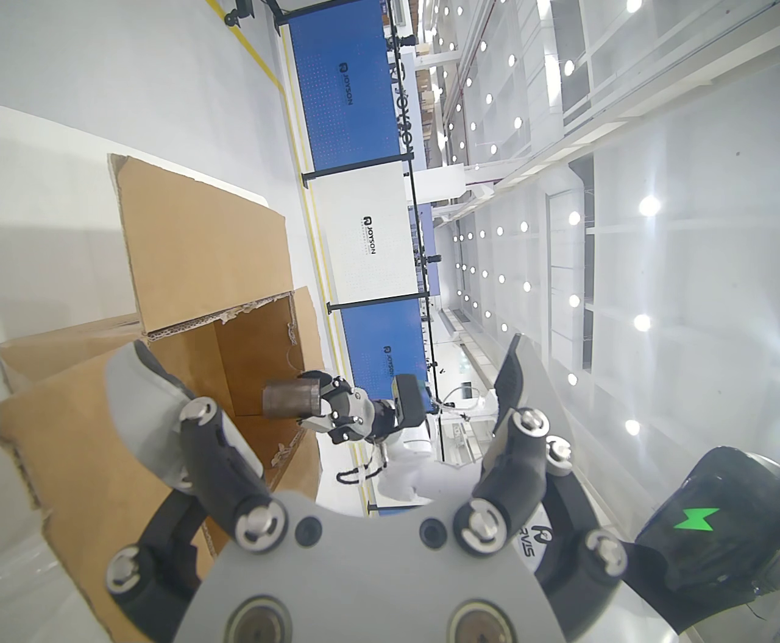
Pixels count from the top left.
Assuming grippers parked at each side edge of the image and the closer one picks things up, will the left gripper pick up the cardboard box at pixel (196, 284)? Yes.
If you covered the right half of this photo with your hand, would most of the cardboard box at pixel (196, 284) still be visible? Yes.
